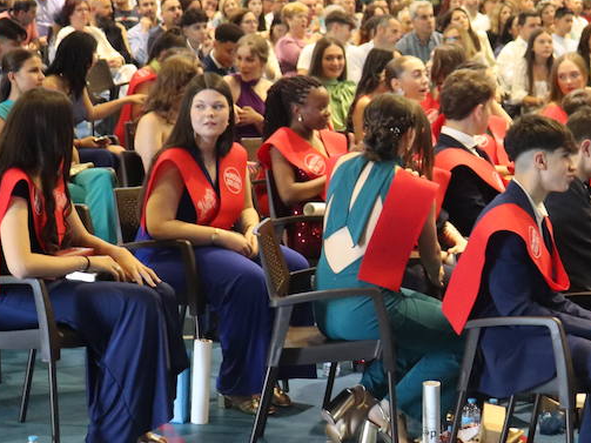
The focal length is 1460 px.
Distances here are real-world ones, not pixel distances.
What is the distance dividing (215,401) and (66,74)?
192 centimetres

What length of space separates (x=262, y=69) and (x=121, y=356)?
322 cm

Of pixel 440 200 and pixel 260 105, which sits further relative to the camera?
pixel 260 105

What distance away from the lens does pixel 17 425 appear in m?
5.21

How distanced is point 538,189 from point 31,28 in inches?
247

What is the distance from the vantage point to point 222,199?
17.6ft

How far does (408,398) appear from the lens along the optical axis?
4.87 m

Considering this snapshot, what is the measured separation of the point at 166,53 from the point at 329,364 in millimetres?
2348

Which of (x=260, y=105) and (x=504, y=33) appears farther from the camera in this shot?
(x=504, y=33)

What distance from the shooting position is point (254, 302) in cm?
518

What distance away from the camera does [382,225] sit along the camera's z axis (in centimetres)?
472

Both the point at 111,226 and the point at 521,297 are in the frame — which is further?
the point at 111,226

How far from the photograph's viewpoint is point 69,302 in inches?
188

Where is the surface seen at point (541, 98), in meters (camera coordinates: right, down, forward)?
(1.39, -0.70, 8.20)

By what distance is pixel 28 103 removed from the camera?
15.5 feet

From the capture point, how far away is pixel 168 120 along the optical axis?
5.96m

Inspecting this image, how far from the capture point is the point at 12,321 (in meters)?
4.83

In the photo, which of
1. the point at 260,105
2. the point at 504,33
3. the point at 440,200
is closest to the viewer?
the point at 440,200

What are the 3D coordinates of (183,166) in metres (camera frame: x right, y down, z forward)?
(-0.39, -0.19, 5.25)

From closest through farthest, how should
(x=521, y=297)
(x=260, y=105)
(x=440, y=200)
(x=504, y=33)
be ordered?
1. (x=521, y=297)
2. (x=440, y=200)
3. (x=260, y=105)
4. (x=504, y=33)

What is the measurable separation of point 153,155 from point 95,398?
54.3 inches

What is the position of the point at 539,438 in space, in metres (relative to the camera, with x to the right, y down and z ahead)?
(0.87, 0.78, 5.16)

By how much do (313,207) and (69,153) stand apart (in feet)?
4.30
